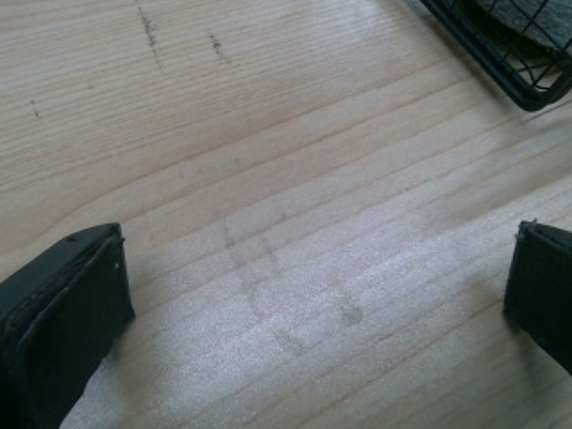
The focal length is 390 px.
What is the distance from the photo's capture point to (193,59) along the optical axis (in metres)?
0.134

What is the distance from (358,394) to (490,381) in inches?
1.21

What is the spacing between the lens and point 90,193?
0.109 metres

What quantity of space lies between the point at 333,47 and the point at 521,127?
6.7cm

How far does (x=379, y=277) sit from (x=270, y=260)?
0.028 meters

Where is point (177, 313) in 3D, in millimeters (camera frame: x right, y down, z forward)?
(-27, 24, 95)

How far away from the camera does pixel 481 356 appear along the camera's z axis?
9.2 cm

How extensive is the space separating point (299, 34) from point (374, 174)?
0.207 ft

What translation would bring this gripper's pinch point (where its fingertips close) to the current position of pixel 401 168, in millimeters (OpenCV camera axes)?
(27, -21, 1)

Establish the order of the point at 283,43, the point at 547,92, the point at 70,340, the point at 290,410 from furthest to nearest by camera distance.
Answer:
the point at 283,43 > the point at 547,92 > the point at 290,410 > the point at 70,340

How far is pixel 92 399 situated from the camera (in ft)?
0.281

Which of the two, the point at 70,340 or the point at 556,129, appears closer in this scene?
the point at 70,340

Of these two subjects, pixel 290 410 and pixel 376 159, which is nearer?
pixel 290 410

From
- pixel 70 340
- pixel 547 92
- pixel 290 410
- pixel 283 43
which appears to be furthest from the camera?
pixel 283 43

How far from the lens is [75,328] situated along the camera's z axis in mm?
65

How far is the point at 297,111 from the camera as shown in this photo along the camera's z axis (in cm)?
12.4

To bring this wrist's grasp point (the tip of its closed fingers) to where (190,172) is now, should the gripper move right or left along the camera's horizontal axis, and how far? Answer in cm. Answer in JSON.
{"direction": "left", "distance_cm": 3.5}

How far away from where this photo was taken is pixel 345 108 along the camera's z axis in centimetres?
12.5

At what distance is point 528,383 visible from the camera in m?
0.089

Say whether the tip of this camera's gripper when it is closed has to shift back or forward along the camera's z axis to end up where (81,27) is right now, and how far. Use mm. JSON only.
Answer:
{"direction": "forward", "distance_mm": 26}

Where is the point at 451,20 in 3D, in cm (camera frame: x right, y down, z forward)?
(5.7, -6.7, 13.4)

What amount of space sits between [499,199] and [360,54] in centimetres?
6.7

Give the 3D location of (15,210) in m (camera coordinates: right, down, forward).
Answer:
(-0.076, -0.001, 0.106)

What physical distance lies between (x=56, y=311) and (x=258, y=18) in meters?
0.125

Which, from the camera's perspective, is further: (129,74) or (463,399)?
(129,74)

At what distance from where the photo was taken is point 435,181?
0.372 ft

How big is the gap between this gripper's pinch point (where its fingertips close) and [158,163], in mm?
50
